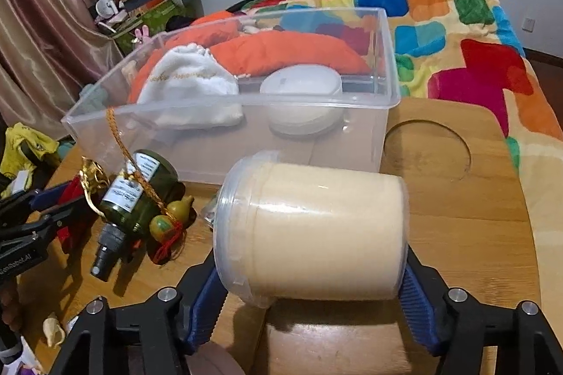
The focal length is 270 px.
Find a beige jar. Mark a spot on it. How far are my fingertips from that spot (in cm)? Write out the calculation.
Where the fingertips would meet: pixel (311, 247), depth ≈ 12.9 cm
Beige jar: pixel (315, 229), depth ≈ 8.7 cm
Forward = object depth − fingertip depth = 8.7 − 12.9 = -4.2 cm
Right of the fingertips ≈ 0.1 cm
Down from the fingertips ≈ -1.8 cm
Distance = √(forward² + right² + down²) = √((-4.2)² + 0.1² + (-1.8)²) = 4.6 cm
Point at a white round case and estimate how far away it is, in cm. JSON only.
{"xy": [302, 100], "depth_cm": 11.1}
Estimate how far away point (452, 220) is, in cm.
14.5
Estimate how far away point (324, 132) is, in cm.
12.2
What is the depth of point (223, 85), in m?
0.217
